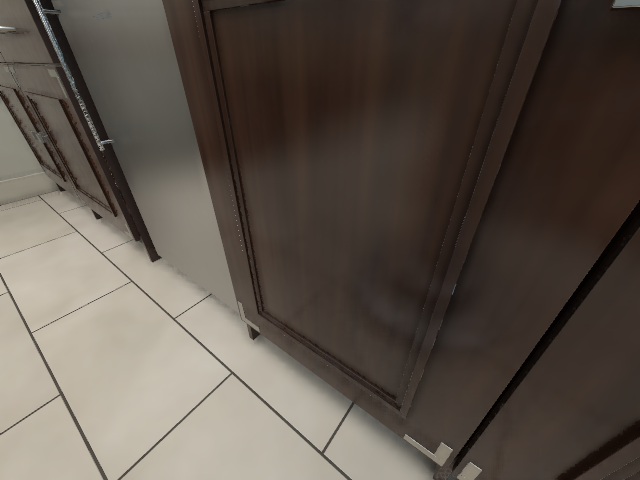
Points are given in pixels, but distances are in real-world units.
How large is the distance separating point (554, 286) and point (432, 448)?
15.19 inches

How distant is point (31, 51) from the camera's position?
795mm

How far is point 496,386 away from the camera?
1.056ft

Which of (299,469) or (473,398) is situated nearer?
(473,398)

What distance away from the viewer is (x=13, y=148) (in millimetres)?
1538

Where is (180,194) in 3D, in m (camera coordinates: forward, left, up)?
(0.707, 0.364, 0.119)

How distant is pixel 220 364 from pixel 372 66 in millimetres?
779

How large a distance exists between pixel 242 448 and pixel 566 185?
0.716 m

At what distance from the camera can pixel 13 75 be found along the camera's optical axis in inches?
40.95

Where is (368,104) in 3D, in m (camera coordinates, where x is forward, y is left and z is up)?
(0.264, -0.047, 0.132)

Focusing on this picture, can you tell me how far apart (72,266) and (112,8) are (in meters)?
1.009

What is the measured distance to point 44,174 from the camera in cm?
166.5

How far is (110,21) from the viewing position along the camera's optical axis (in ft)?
1.780

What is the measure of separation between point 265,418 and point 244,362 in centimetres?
16.3

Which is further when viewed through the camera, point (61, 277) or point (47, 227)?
point (47, 227)

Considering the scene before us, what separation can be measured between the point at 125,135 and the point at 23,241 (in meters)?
1.020

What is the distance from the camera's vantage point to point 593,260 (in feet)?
0.695

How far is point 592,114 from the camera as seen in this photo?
178 mm

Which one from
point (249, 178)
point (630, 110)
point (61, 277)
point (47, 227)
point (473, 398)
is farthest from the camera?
point (47, 227)

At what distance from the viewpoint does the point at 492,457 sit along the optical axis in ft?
1.250

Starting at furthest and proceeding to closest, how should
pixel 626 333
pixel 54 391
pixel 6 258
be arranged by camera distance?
1. pixel 6 258
2. pixel 54 391
3. pixel 626 333

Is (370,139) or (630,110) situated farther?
(370,139)

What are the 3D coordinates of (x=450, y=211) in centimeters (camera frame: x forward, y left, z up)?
(26.2, -12.6, 2.8)
